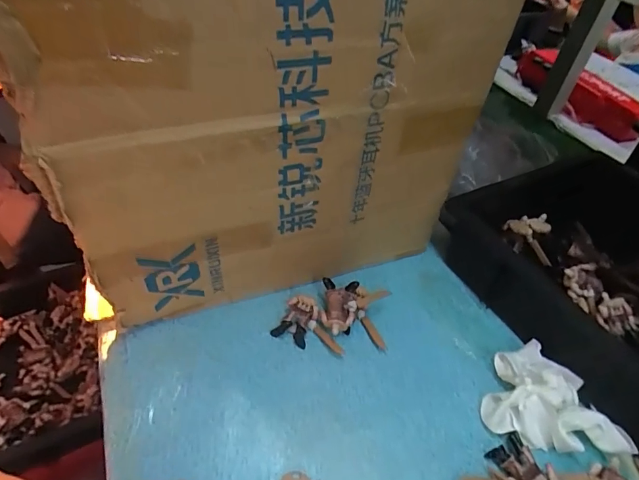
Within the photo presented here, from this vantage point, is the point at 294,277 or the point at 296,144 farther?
the point at 294,277

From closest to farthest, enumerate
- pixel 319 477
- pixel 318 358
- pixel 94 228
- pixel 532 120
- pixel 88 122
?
pixel 88 122 → pixel 94 228 → pixel 319 477 → pixel 318 358 → pixel 532 120

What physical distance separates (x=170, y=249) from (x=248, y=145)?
121 mm

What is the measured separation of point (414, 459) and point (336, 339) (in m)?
0.134

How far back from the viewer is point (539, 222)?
51.8cm

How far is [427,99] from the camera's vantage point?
35.2cm

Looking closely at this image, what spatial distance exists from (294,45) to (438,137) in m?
0.178

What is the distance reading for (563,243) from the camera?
0.499 metres

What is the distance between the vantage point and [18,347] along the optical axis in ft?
2.347

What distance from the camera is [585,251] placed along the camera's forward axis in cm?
48.8

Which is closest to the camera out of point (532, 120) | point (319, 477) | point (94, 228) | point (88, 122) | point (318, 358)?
point (88, 122)

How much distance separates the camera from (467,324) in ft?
1.526

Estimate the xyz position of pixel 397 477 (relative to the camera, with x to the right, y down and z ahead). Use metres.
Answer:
(0.067, 0.201, 0.353)

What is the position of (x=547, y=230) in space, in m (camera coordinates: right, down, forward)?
(0.290, -0.012, 0.518)

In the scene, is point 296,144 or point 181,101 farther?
point 296,144

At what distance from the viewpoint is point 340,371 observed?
41.9 cm

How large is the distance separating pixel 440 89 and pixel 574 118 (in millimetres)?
644

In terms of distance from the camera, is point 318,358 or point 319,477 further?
point 318,358

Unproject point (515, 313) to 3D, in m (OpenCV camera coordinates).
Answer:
(0.220, 0.082, 0.461)

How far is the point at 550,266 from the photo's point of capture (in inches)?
20.14

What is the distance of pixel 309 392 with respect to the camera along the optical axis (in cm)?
39.8

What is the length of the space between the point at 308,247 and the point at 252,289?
8.1cm

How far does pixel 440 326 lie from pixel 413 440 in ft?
0.434
